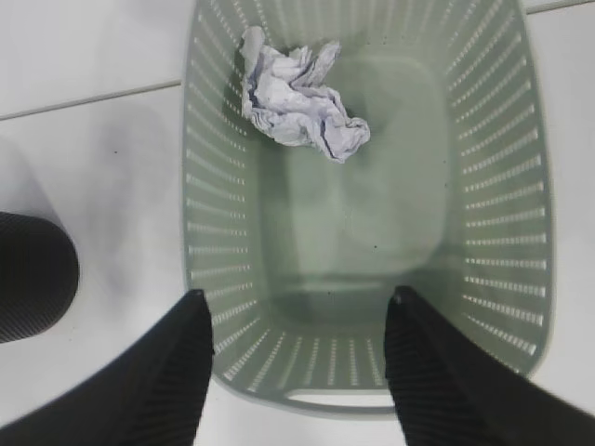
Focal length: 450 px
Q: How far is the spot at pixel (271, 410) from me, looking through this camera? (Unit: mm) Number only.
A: 276
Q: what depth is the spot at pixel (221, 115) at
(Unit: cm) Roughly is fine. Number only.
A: 25
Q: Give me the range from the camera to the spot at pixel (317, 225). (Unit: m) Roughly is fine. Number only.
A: 0.29
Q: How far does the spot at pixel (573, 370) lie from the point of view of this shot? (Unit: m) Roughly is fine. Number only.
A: 0.26
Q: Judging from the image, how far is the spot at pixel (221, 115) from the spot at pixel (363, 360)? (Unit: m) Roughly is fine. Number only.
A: 0.15
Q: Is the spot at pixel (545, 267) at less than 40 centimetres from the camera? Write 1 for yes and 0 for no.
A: 1
